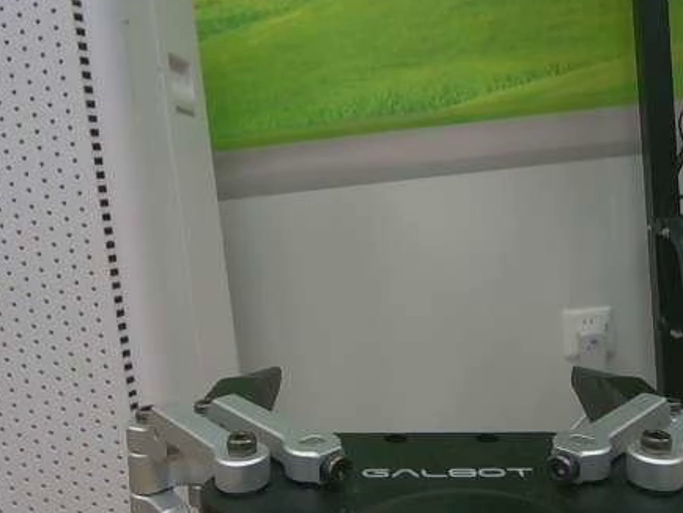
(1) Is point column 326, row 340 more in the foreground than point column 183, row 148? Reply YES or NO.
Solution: NO
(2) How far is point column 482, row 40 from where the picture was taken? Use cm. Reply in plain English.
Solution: Point column 482, row 40 appears at a camera distance of 102.7 centimetres.
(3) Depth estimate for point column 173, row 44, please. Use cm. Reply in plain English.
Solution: The camera is separated from point column 173, row 44 by 79.6 centimetres.
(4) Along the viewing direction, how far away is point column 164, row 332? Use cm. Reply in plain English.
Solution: From the look of it, point column 164, row 332 is 68.9 centimetres from the camera.
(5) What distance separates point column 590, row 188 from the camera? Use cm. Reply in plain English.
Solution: The depth of point column 590, row 188 is 103.5 centimetres.
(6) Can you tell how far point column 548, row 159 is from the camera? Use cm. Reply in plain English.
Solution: Along the camera's viewing axis, point column 548, row 159 is 103.9 centimetres out.
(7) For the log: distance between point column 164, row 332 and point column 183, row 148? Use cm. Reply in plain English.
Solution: In the real scene, point column 164, row 332 and point column 183, row 148 are separated by 24.1 centimetres, point to point.
